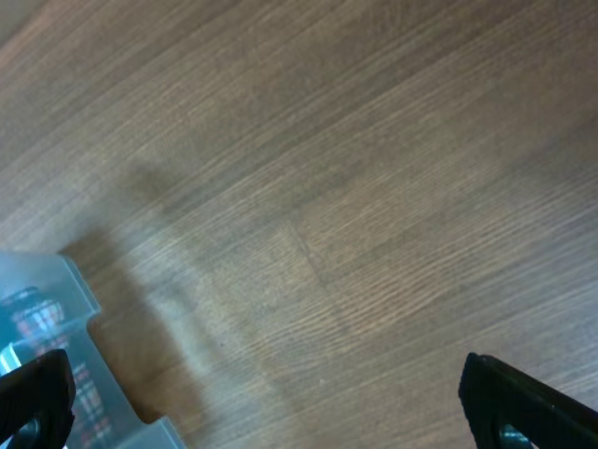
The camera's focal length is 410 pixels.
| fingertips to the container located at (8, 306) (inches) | 10.9 |
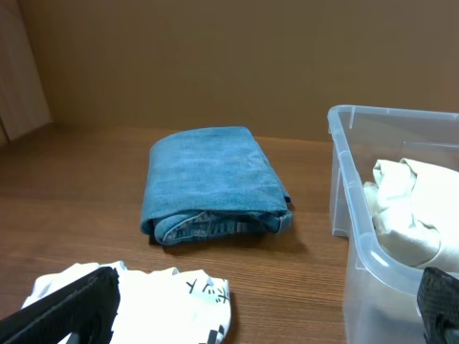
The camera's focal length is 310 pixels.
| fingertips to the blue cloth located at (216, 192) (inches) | 10.7 |
